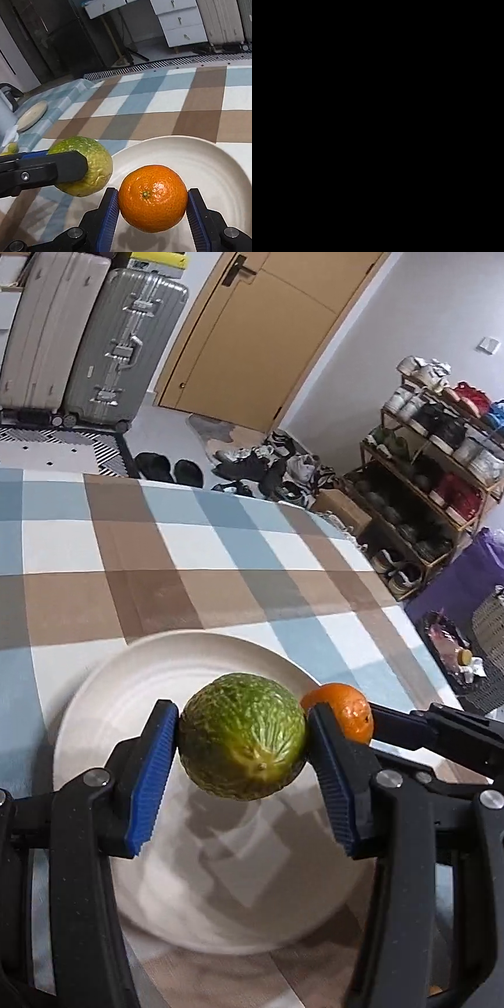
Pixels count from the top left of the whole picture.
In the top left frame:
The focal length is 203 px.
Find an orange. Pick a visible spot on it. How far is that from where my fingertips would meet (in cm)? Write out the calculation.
Where the fingertips would meet: at (153, 201), depth ≈ 12.9 cm
Orange: at (153, 197), depth ≈ 10.9 cm
Ahead = object depth - fingertip depth = 10.9 - 12.9 = -2.0 cm
Right of the fingertips ≈ -0.1 cm
Down from the fingertips ≈ -0.8 cm
Total distance = √(ahead² + right² + down²) = √((-2.0)² + (-0.1)² + (-0.8)²) = 2.2 cm
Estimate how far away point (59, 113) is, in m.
0.778
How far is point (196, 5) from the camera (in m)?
1.240
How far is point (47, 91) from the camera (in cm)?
104.7
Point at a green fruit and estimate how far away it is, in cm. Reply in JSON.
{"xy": [93, 171], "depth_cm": 14.1}
